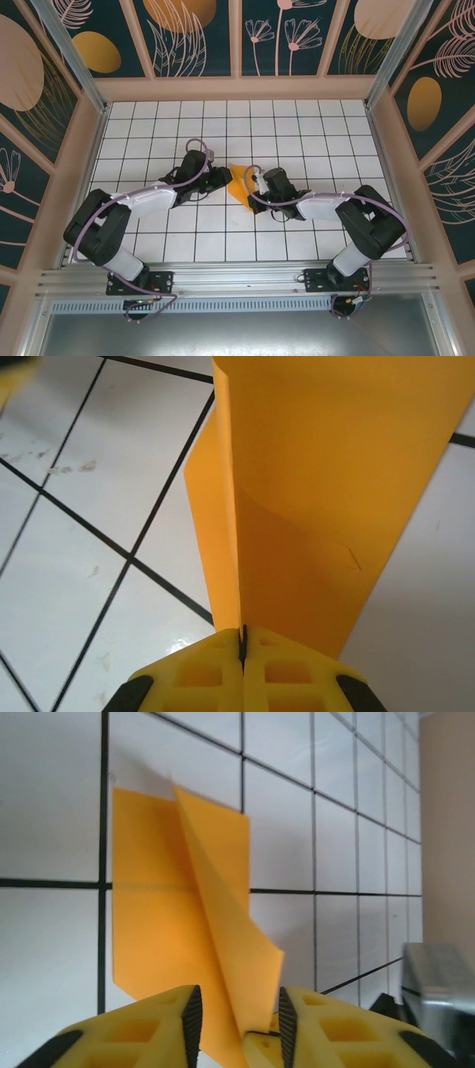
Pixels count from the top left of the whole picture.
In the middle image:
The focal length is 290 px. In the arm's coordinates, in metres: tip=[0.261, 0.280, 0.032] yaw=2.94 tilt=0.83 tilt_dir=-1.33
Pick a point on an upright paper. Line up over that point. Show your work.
Upright paper: pixel (319, 504)
Going straight down, the gripper lands at: (266, 640)
Offset right in the picture: about 0.025 m
Offset up in the picture: about 0.049 m
Picture right, in the arm's axes = (cos(yaw), sin(yaw)) = (cos(2.94), sin(2.94)) = (-0.980, 0.200)
Picture up, in the arm's axes = (-sin(yaw), cos(yaw)) = (-0.200, -0.980)
Move = offset right * picture right + offset up * picture up = 0.025 * (-0.980, 0.200) + 0.049 * (-0.200, -0.980) = (-0.034, -0.043) m
Target = tip + move = (0.261, 0.280) + (-0.034, -0.043) = (0.227, 0.237) m
Distance to move = sqrt((-0.034)^2 + (-0.043)^2) = 0.055 m
Already lined up (within 0.02 m)? 0.055 >= 0.02, so no
